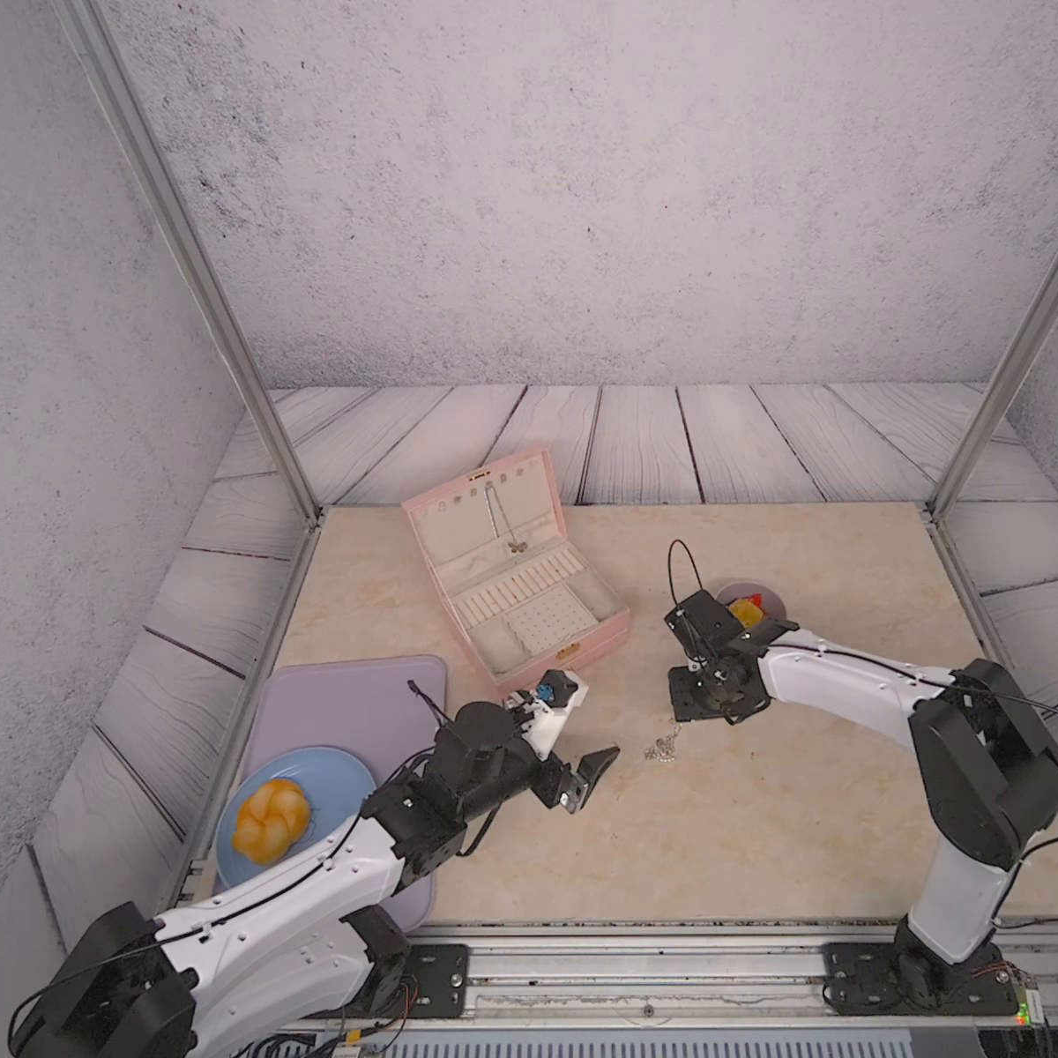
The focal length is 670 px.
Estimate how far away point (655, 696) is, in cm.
98.1
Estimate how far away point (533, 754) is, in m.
0.703
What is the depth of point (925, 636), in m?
1.057
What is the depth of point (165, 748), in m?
0.852
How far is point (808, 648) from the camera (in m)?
0.628
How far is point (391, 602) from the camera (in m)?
1.105
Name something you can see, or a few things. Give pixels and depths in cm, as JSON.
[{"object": "silver butterfly necklace", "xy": [490, 490], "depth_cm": 97.8}, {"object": "pink jewelry box", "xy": [519, 600], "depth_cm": 101.8}]
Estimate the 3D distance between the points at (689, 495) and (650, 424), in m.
0.179
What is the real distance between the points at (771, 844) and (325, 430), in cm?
94.5
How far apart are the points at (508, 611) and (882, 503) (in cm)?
75.0
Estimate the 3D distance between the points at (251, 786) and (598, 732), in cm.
46.2
